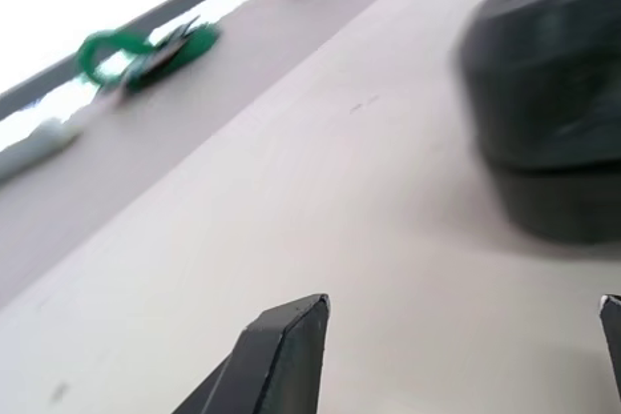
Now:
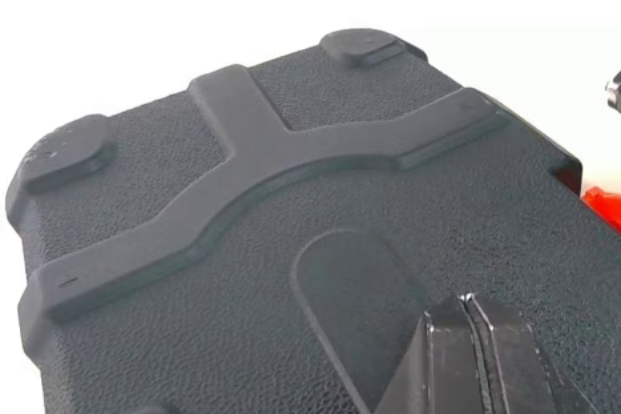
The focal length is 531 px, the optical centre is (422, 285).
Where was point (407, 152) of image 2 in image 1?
out of view
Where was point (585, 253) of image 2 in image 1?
out of view
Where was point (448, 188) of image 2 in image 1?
out of view
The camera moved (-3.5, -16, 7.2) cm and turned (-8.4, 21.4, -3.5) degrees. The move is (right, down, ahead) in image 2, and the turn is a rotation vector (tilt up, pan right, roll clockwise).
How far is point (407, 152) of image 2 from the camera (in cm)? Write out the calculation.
Same point in image 1: out of view, so can't triangulate
Estimated depth ≈ 14.8 cm
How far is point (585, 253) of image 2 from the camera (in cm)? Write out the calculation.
Same point in image 1: out of view, so can't triangulate
Estimated depth ≈ 12.7 cm
